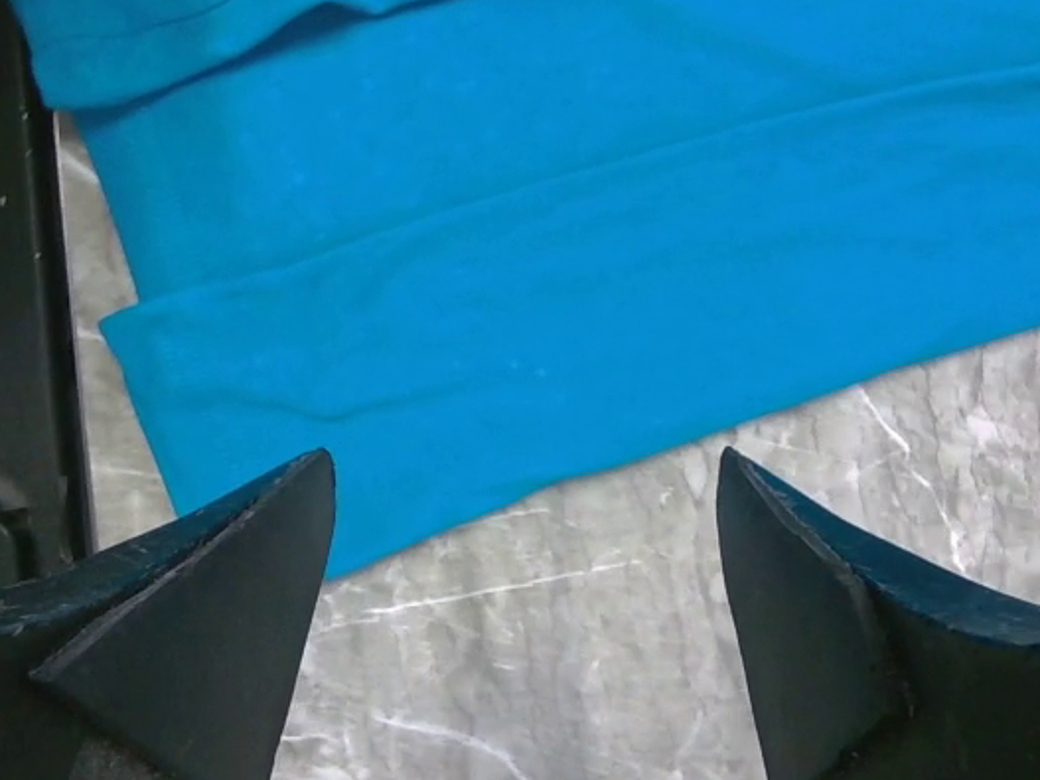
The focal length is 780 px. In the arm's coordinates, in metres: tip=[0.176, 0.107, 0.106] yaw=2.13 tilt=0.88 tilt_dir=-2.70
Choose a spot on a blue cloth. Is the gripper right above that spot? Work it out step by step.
Blue cloth: at (508, 202)
Going straight down, the gripper lands at: (494, 434)
Offset right in the picture ≈ 0.005 m
Offset up in the picture ≈ 0.074 m
Picture right, in the arm's axes = (cos(yaw), sin(yaw)) = (cos(2.13), sin(2.13)) = (-0.531, 0.848)
Picture up, in the arm's axes = (-sin(yaw), cos(yaw)) = (-0.848, -0.531)
Move = offset right · picture right + offset up · picture up = 0.005 · (-0.531, 0.848) + 0.074 · (-0.848, -0.531) = (-0.065, -0.035) m
Goal = tip + move = (0.176, 0.107) + (-0.065, -0.035) = (0.111, 0.072) m
Distance to move = √((-0.065)² + (-0.035)²) = 0.074 m
Lined up (within 0.02 m)? 0.074 ≥ 0.02, so no
